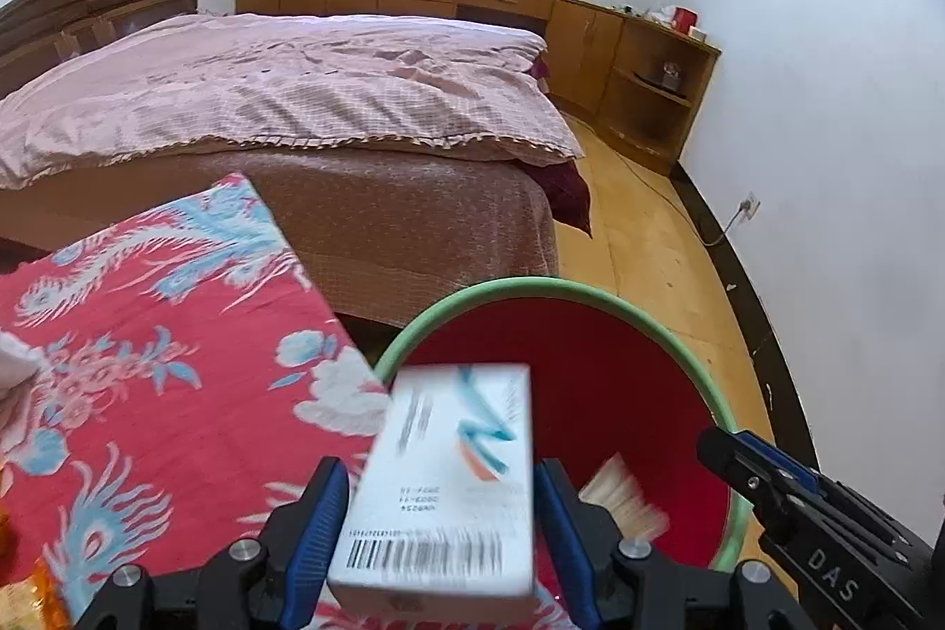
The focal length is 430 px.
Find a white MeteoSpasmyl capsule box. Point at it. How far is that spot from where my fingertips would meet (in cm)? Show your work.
Where the fingertips would meet: pixel (445, 469), depth ~ 13.1 cm
White MeteoSpasmyl capsule box: pixel (437, 529), depth ~ 9.9 cm
Ahead = object depth - fingertip depth = 9.9 - 13.1 = -3.2 cm
Right of the fingertips ~ -0.2 cm
Down from the fingertips ~ 0.7 cm
Straight-line distance = sqrt(ahead**2 + right**2 + down**2) = sqrt((-3.2)**2 + (-0.2)**2 + 0.7**2) = 3.3 cm
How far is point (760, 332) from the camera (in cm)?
109.4
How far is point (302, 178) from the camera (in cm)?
59.8
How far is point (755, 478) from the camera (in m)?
0.126
